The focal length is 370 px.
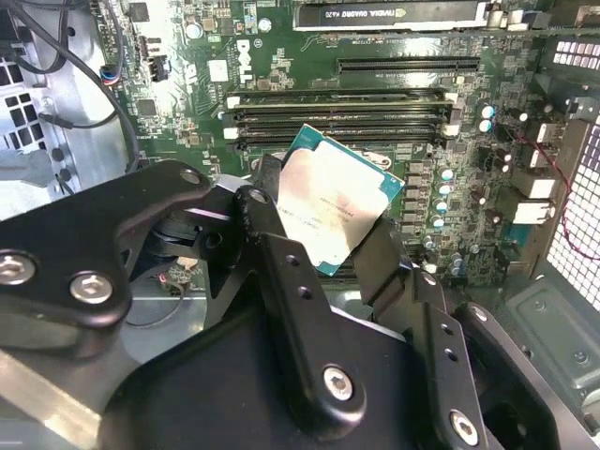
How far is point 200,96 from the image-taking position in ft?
0.839

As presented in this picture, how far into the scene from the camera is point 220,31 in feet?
0.775

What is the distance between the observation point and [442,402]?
7.0 centimetres

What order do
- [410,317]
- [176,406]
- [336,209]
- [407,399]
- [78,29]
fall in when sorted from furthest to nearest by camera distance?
[78,29] > [336,209] > [410,317] > [407,399] > [176,406]

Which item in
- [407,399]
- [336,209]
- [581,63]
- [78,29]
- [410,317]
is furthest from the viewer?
[78,29]

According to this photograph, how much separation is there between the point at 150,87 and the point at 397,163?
184 millimetres

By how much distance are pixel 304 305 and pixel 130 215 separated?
42 millimetres

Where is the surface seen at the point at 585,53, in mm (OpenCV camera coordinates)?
(158, -93, 203)

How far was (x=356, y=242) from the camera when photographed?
15.1 centimetres

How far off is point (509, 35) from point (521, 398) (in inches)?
6.53

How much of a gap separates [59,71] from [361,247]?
255mm

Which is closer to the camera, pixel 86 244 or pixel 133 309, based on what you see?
pixel 86 244

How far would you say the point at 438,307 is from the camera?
10.7 centimetres

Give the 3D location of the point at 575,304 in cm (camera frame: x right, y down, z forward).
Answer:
(18.1, 5.3, 24.0)

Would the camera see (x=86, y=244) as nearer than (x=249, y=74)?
Yes

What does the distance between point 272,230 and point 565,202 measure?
0.243 meters

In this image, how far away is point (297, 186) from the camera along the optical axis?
14.0 centimetres

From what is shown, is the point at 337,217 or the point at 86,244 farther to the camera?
the point at 337,217

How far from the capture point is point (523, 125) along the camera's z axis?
26.0cm

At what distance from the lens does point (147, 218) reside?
0.277 feet

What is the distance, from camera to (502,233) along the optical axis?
0.306 meters

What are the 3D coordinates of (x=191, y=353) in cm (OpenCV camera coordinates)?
(-1.8, 2.2, 6.3)

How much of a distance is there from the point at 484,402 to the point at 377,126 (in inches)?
7.92
